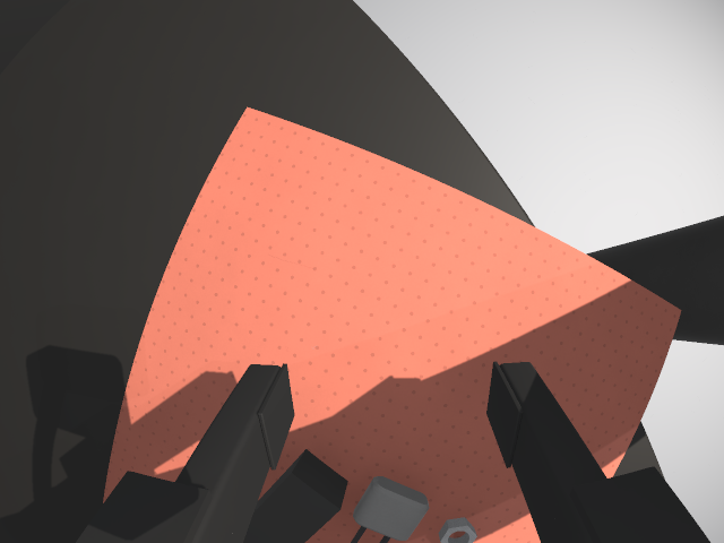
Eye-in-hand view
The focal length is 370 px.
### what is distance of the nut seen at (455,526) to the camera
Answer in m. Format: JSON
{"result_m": 0.148}

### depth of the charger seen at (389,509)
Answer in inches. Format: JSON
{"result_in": 5.7}

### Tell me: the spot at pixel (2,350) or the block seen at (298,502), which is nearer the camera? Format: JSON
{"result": "block seen at (298,502)"}

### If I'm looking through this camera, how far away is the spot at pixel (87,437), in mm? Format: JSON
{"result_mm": 177}

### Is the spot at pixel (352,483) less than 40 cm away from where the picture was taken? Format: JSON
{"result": true}

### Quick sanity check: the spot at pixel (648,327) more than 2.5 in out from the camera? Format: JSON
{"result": true}

